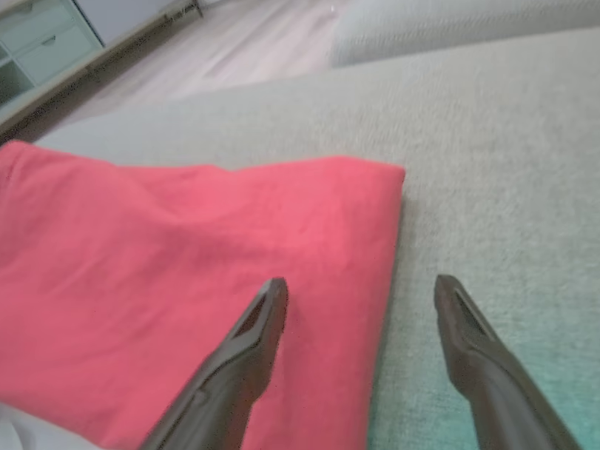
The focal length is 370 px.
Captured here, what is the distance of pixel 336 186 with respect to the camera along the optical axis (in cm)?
14.1

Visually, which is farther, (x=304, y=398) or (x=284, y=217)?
(x=284, y=217)

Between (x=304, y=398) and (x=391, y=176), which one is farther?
(x=391, y=176)

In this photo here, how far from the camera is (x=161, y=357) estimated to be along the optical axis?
0.12 meters

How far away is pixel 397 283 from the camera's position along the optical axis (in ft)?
0.43

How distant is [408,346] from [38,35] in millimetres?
2427

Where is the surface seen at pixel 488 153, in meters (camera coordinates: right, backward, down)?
(0.089, -0.164, -0.034)

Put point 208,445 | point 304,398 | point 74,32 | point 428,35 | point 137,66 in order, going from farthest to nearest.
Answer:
point 137,66 > point 74,32 > point 428,35 > point 304,398 > point 208,445

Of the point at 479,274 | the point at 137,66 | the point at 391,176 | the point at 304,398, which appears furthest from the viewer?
the point at 137,66

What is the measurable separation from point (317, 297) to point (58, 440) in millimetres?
123

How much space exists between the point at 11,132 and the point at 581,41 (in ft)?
8.03

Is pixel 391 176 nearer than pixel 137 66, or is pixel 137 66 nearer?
pixel 391 176

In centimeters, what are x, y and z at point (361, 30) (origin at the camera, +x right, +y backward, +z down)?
(8.6, -51.8, -26.7)

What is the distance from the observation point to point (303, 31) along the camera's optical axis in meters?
1.85

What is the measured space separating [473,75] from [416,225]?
0.14 metres

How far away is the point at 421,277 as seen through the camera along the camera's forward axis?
130 millimetres

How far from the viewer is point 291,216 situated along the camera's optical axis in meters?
0.14

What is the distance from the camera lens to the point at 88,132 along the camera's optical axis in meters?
0.44

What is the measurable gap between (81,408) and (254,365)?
7.8cm

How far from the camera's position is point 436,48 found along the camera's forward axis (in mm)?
464

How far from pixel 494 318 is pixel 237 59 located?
1.96 m

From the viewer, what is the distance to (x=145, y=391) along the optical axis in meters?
0.12

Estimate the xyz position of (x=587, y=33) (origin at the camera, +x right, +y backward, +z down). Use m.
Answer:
(0.201, -0.236, -0.136)
